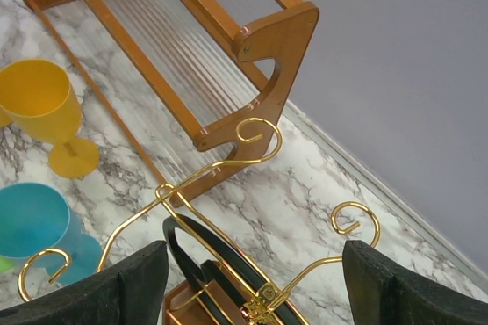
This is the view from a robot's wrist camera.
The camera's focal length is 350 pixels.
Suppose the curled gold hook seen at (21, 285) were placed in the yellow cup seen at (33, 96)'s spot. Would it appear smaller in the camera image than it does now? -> yes
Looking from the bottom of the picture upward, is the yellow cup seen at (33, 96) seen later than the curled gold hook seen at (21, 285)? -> yes
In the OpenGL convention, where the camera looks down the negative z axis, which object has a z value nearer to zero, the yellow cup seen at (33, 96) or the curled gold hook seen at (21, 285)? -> the curled gold hook
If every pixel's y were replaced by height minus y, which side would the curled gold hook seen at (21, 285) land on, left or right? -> left
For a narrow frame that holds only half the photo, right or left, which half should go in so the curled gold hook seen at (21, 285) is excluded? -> right
